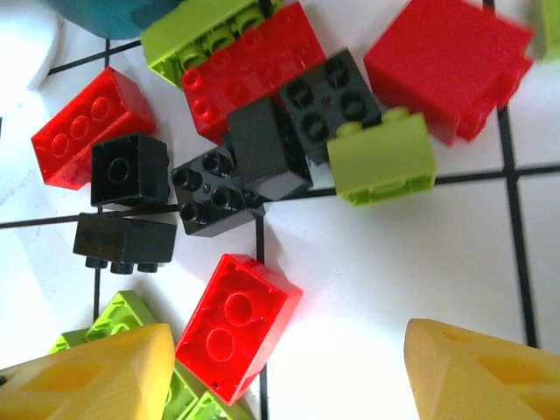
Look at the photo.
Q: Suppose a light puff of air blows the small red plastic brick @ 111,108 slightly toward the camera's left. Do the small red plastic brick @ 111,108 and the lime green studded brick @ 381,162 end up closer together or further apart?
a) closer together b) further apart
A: b)
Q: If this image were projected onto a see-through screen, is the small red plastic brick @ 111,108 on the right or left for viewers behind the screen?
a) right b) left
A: a)
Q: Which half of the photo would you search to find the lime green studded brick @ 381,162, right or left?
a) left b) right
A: b)
